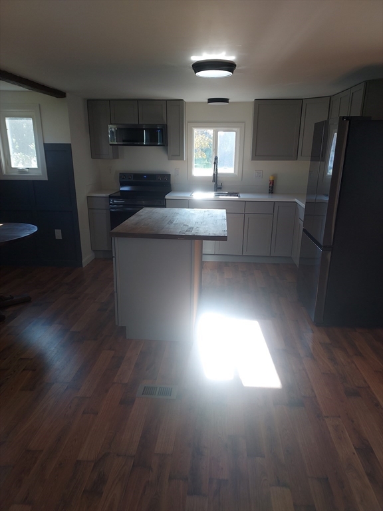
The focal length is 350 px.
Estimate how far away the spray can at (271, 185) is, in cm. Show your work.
Endpoints: (272, 175), (270, 193)
Real size ≈ 26.4 cm
Size in the image = √((272 − 270)² + (193 − 175)²) = 18 px
Distance = focal length × real size / size in the image = 350 × 26.4 / 18 = 513.3 cm
